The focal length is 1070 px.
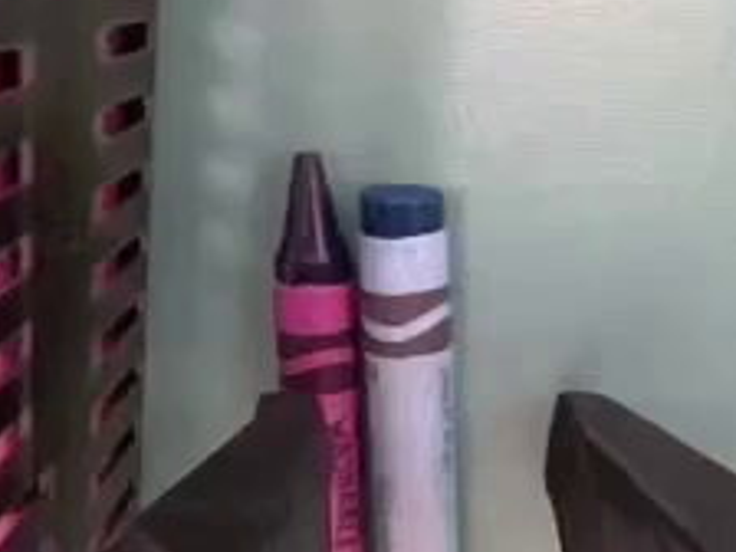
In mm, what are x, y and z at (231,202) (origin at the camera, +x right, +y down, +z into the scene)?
(-14, -8, 108)

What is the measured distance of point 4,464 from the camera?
8.5 centimetres

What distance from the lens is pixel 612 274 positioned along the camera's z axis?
0.101 metres

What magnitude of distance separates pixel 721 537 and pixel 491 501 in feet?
0.128

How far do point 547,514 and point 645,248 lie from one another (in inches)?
1.17

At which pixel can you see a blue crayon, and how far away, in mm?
(412, 517), 107 mm

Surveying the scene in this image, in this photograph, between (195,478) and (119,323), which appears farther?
(119,323)

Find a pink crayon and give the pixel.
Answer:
(333, 484)

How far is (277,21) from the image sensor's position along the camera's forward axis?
10.2cm

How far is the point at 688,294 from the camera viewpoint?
0.329 ft

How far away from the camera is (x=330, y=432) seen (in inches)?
4.22

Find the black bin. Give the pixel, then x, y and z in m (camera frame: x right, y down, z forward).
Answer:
(27, 152), at (-0.026, -0.009, 0.081)

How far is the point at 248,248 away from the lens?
0.356 ft

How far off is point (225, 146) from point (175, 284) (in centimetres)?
1.6

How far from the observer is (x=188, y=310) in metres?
0.112

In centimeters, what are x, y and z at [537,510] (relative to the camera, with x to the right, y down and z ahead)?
(1.7, 2.4, 11.0)

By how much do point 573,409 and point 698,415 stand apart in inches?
0.48

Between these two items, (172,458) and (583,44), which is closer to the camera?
(583,44)

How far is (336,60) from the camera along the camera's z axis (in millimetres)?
102
